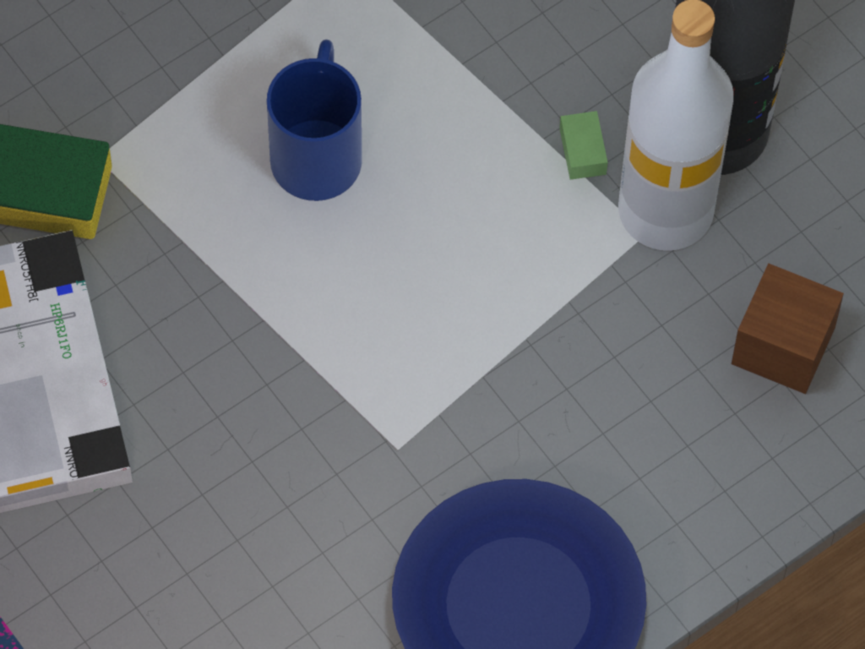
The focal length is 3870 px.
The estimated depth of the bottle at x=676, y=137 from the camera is 2.87 meters.
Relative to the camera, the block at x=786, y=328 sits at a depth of 2.95 meters.
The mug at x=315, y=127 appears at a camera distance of 3.08 meters.
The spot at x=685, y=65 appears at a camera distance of 2.82 meters.
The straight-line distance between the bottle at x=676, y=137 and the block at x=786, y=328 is 0.18 meters.
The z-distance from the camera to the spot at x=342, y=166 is 3.02 meters.
